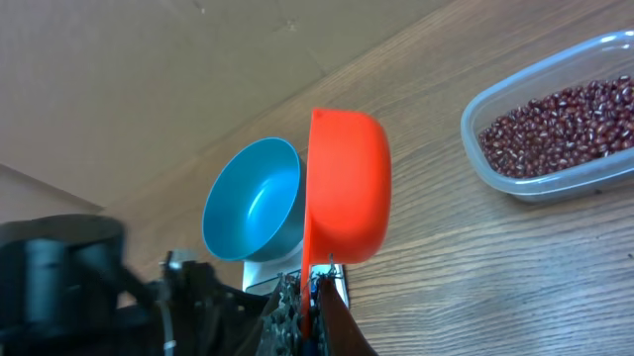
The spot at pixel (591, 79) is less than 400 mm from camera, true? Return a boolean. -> true
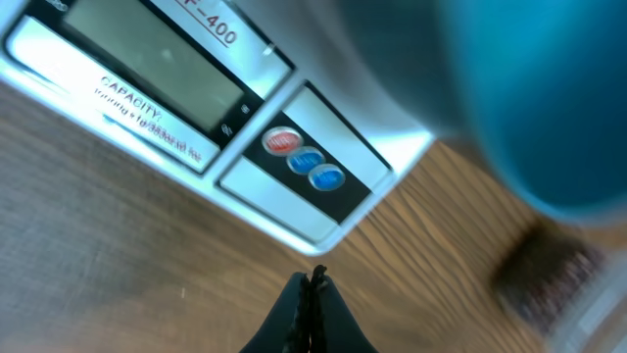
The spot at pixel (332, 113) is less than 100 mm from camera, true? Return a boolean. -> false
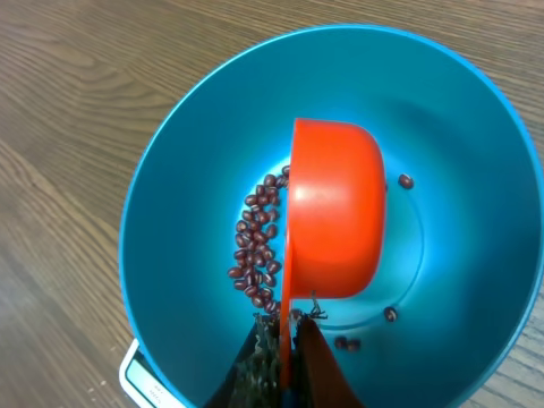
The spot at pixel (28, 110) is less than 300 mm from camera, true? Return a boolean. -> false
